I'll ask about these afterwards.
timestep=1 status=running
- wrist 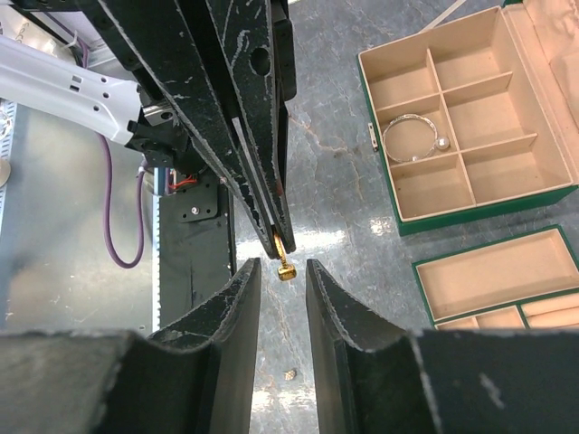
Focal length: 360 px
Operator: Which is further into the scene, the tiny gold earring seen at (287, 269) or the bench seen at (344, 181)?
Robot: the bench
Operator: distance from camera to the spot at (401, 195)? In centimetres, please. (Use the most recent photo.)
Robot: approximately 43.9 cm
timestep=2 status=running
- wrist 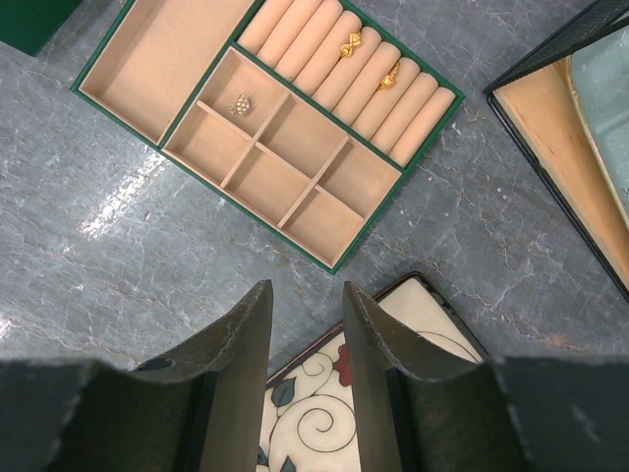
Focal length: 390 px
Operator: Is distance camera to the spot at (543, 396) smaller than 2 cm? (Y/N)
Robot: N
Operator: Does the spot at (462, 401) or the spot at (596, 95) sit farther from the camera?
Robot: the spot at (596, 95)
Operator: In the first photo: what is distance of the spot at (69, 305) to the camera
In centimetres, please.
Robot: approximately 56.4 cm
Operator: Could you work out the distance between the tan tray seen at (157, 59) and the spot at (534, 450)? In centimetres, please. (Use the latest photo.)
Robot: approximately 30.2 cm
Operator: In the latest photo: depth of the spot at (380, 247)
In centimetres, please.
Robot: approximately 29.5 cm
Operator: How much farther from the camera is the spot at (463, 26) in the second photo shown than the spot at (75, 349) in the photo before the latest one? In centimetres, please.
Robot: 24.5 cm
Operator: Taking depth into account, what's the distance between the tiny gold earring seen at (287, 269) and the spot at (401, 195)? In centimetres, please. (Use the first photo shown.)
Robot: approximately 32.6 cm
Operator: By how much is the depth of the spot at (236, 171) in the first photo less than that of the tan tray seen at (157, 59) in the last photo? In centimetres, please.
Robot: 12.8 cm
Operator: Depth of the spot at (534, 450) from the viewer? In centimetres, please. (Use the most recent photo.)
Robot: approximately 3.0 cm
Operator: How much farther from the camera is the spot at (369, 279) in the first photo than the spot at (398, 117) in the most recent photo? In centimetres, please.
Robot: 16.7 cm
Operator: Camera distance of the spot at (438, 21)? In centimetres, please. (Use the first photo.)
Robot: approximately 47.5 cm
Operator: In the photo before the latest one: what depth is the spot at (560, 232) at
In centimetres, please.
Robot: approximately 36.5 cm
